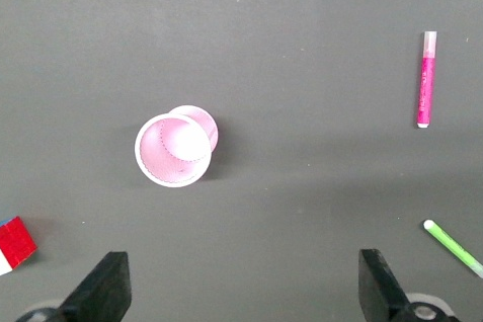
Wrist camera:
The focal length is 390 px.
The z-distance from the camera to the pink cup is 55.2 centimeters.
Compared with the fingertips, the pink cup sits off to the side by 12.2 centimeters left.
